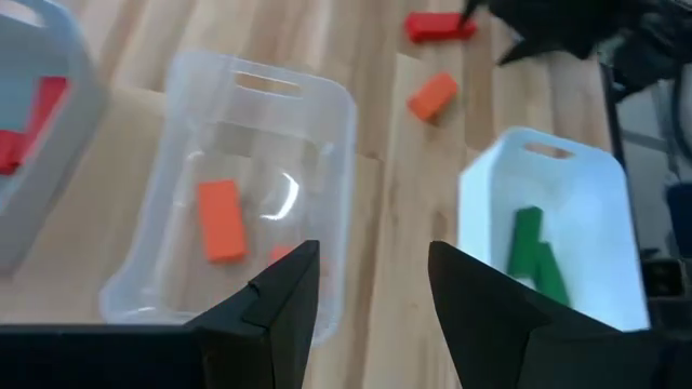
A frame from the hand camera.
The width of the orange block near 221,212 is 3 centimeters.
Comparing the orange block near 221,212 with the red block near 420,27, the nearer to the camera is the orange block.
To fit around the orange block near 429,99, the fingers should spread 3 centimeters.
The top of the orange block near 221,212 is 3 centimeters above the tabletop.
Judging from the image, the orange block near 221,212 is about 6 centimeters long.
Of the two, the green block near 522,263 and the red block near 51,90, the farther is the green block.
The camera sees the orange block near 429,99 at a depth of 38 centimeters.
